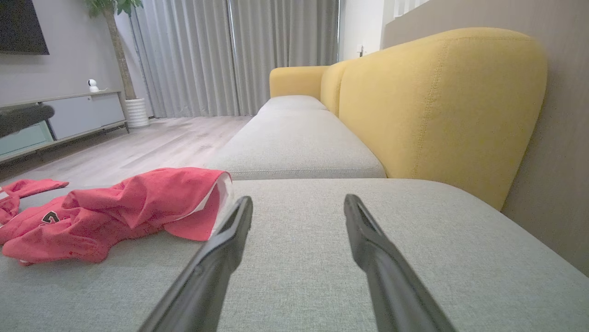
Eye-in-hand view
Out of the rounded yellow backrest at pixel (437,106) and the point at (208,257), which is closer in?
The point at (208,257) is closer to the camera.
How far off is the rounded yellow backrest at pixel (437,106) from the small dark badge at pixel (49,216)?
Estimated: 0.727 m.
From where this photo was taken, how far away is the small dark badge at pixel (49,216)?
That's 0.286 m.
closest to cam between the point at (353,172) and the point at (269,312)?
the point at (269,312)
